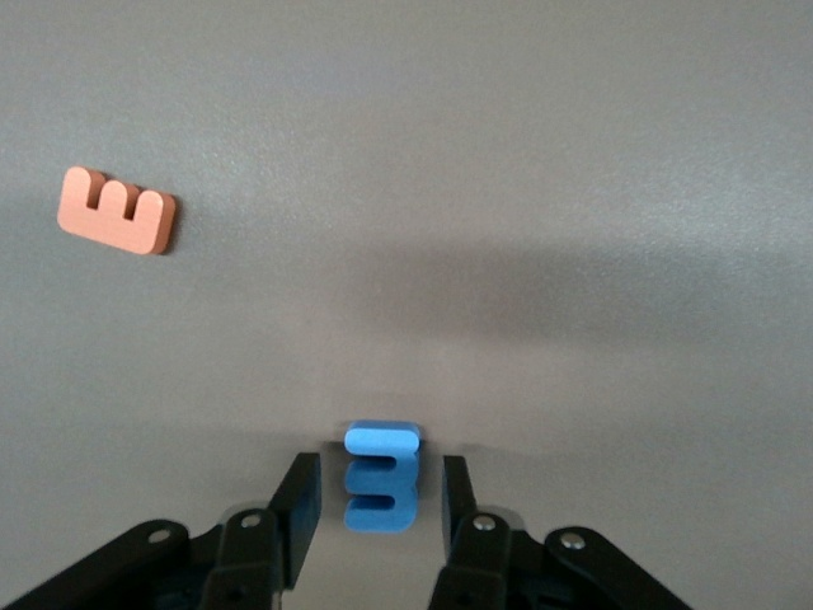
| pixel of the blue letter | (382, 477) |
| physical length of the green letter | Not found |
